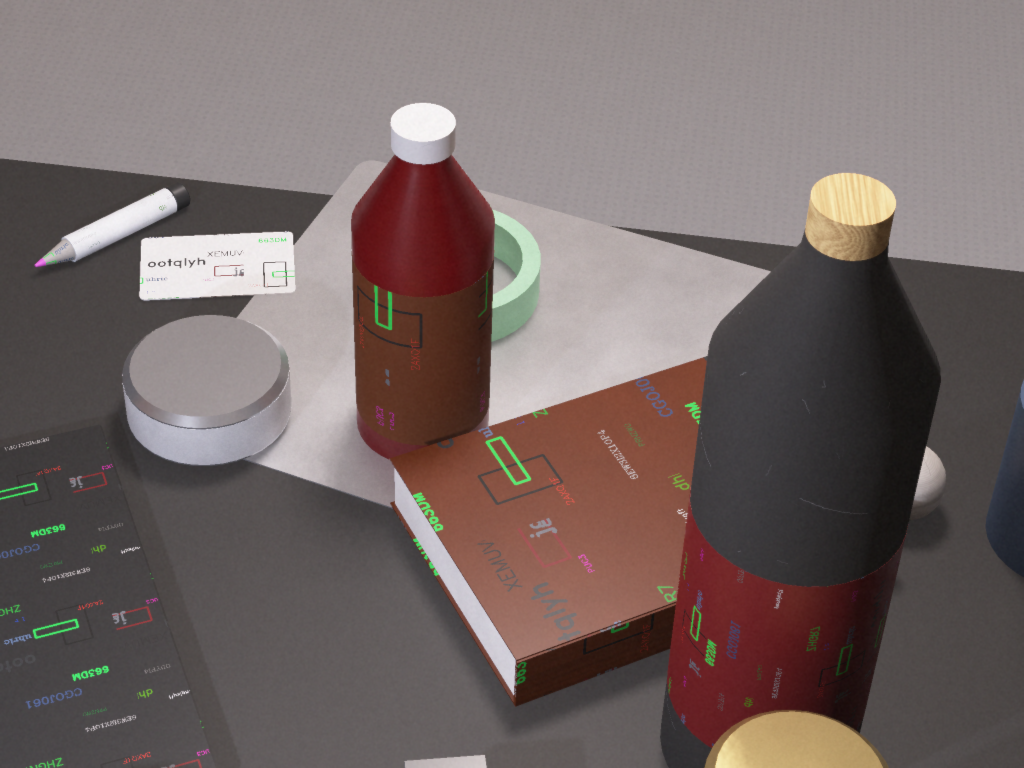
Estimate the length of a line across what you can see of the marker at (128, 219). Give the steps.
True size ≈ 10.0 cm
Opposite edges: (35, 266), (187, 191)
Size in pixels = √((187 - 35)² + (266 - 191)²) = 169 px
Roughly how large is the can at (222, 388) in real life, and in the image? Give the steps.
True size ≈ 8.3 cm
Opposite edges: (125, 399), (289, 381)
Size in pixels = √((289 - 125)² + (399 - 381)²) = 165 px
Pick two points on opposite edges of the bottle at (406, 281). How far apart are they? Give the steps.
True size ≈ 6.8 cm
Opposite edges: (352, 281), (492, 281)
Size in pixels = 492 - 352 = 140 px
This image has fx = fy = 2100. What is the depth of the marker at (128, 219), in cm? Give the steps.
Distance = focal length · true size / size in pixels = 2100 · 10.0 / 169 = 124.3 cm
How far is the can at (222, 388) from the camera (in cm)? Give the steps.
Distance = focal length · true size / size in pixels = 2100 · 8.3 / 165 = 105.6 cm
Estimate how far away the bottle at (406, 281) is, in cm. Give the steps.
Distance = focal length · true size / size in pixels = 2100 · 6.8 / 140 = 102.0 cm
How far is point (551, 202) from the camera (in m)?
2.453
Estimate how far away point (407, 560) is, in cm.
102.6
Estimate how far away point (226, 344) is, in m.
1.084
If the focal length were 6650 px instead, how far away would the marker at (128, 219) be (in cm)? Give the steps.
Distance = focal length · true size / size in pixels = 6650 · 10.0 / 169 = 393.5 cm
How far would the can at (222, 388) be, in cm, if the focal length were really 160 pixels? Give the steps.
Distance = focal length · true size / size in pixels = 160 · 8.3 / 165 = 8.0 cm
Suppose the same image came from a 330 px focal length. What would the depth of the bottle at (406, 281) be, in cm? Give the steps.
Distance = focal length · true size / size in pixels = 330 · 6.8 / 140 = 16.0 cm
